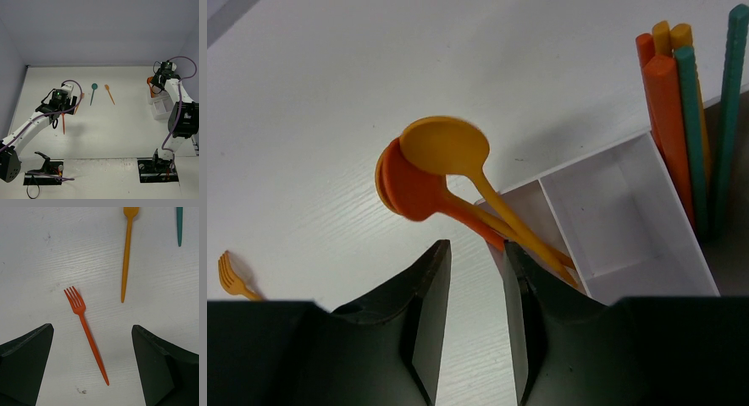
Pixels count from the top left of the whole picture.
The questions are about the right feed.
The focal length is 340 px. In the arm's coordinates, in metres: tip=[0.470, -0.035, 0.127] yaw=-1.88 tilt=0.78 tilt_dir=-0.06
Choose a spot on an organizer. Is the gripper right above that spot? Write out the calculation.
Organizer: at (614, 211)
Spot straight below the gripper: (497, 227)
Error right in the image ≈ 0.075 m
Error up in the image ≈ 0.003 m
Image right, in the arm's axes = (cos(yaw), sin(yaw)) = (cos(-1.88), sin(-1.88)) = (-0.304, -0.953)
Image up, in the arm's axes = (-sin(yaw), cos(yaw)) = (0.953, -0.304)
Move = error right * image right + error up * image up = 0.075 * (-0.304, -0.953) + 0.003 * (0.953, -0.304) = (-0.020, -0.072) m
Goal = tip + move = (0.470, -0.035) + (-0.020, -0.072) = (0.450, -0.107) m
Distance to move = sqrt((-0.020)^2 + (-0.072)^2) = 0.075 m
Lined up (within 0.02 m)? 0.075 >= 0.02, so no
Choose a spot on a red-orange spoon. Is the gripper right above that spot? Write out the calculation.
Red-orange spoon: at (406, 190)
Spot straight below the gripper: (497, 227)
Error right in the image ≈ -0.037 m
Error up in the image ≈ 0.025 m
Image right, in the arm's axes = (cos(yaw), sin(yaw)) = (cos(-1.88), sin(-1.88)) = (-0.304, -0.953)
Image up, in the arm's axes = (-sin(yaw), cos(yaw)) = (0.953, -0.304)
Move = error right * image right + error up * image up = -0.037 * (-0.304, -0.953) + 0.025 * (0.953, -0.304) = (0.035, 0.028) m
Goal = tip + move = (0.470, -0.035) + (0.035, 0.028) = (0.505, -0.007) m
Distance to move = sqrt(0.035^2 + 0.028^2) = 0.045 m
Lined up (within 0.02 m)? 0.045 >= 0.02, so no
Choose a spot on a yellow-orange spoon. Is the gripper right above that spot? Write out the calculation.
Yellow-orange spoon: at (443, 149)
Spot straight below the gripper: (497, 227)
Error right in the image ≈ -0.021 m
Error up in the image ≈ 0.045 m
Image right, in the arm's axes = (cos(yaw), sin(yaw)) = (cos(-1.88), sin(-1.88)) = (-0.304, -0.953)
Image up, in the arm's axes = (-sin(yaw), cos(yaw)) = (0.953, -0.304)
Move = error right * image right + error up * image up = -0.021 * (-0.304, -0.953) + 0.045 * (0.953, -0.304) = (0.049, 0.006) m
Goal = tip + move = (0.470, -0.035) + (0.049, 0.006) = (0.519, -0.029) m
Distance to move = sqrt(0.049^2 + 0.006^2) = 0.049 m
Lined up (within 0.02 m)? 0.049 >= 0.02, so no
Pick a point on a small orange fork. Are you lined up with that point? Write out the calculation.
Small orange fork: at (232, 274)
Spot straight below the gripper: (497, 227)
Error right in the image ≈ -0.285 m
Error up in the image ≈ -0.071 m
Image right, in the arm's axes = (cos(yaw), sin(yaw)) = (cos(-1.88), sin(-1.88)) = (-0.304, -0.953)
Image up, in the arm's axes = (-sin(yaw), cos(yaw)) = (0.953, -0.304)
Move = error right * image right + error up * image up = -0.285 * (-0.304, -0.953) + (-0.071) * (0.953, -0.304) = (0.019, 0.293) m
Goal = tip + move = (0.470, -0.035) + (0.019, 0.293) = (0.489, 0.258) m
Distance to move = sqrt(0.019^2 + 0.293^2) = 0.294 m
Lined up (within 0.02 m)? 0.294 >= 0.02, so no
